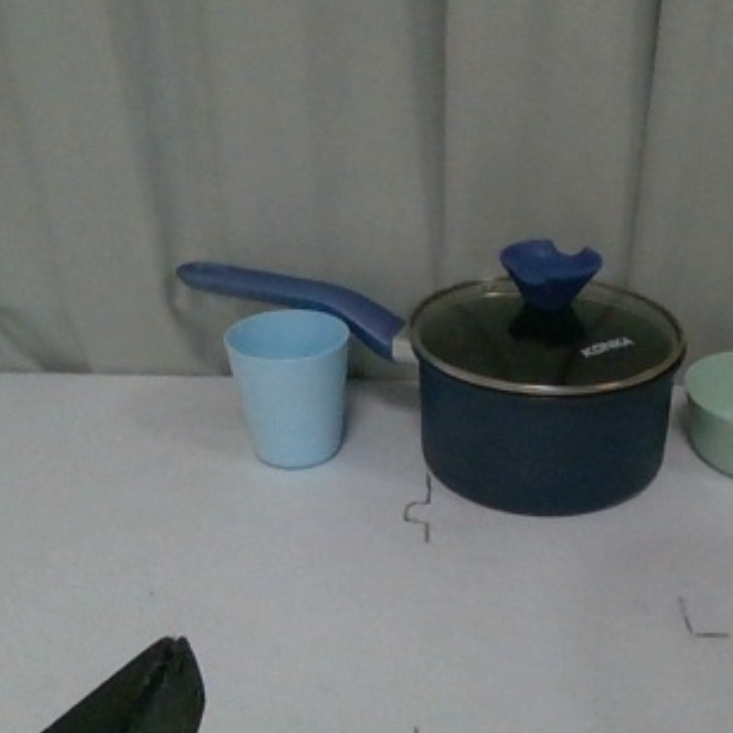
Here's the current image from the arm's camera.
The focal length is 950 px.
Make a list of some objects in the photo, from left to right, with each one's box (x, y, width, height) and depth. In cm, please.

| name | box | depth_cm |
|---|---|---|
| dark blue saucepan | [176, 240, 509, 276] | 52.2 |
| light blue cup | [224, 309, 126, 160] | 57.3 |

